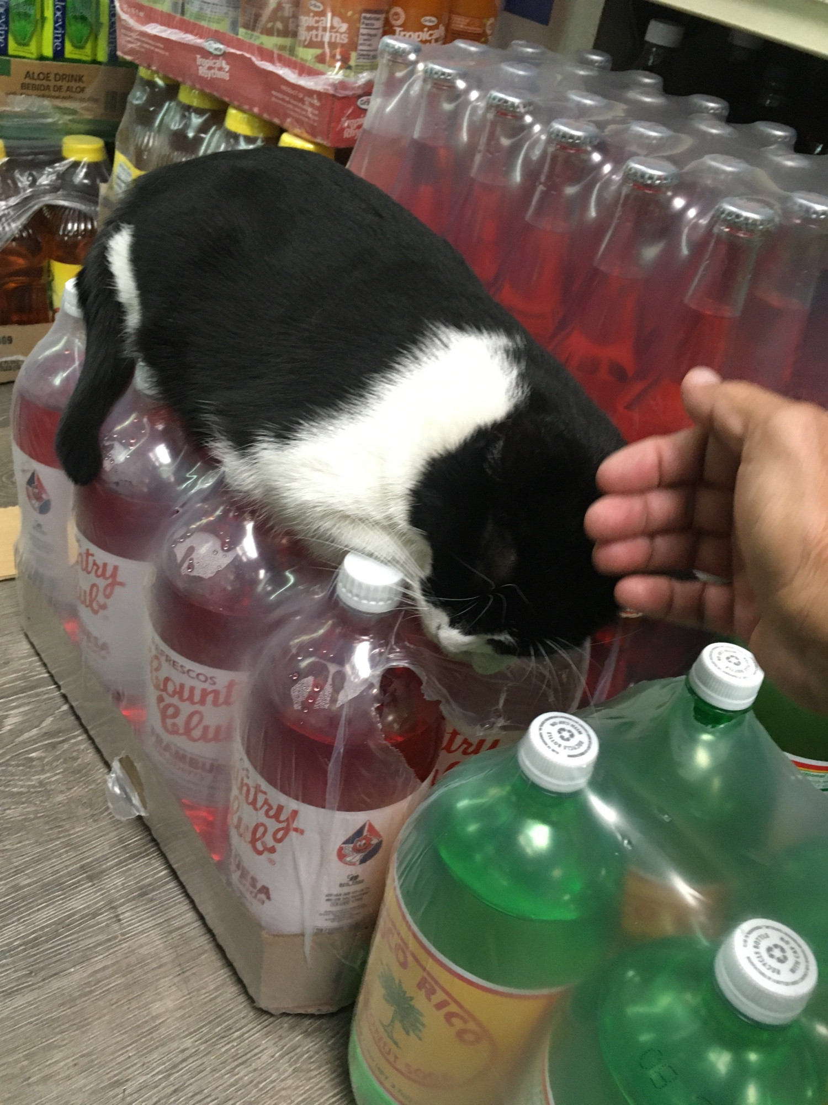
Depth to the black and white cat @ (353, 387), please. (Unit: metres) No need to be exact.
about 0.72 metres

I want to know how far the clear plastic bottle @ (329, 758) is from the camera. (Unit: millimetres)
about 643 millimetres

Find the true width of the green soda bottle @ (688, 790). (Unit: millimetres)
about 91 millimetres

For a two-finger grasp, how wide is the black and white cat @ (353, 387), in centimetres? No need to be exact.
about 19 centimetres

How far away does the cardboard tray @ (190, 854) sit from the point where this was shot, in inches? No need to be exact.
about 29 inches

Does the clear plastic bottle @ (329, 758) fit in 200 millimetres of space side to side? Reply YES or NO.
YES

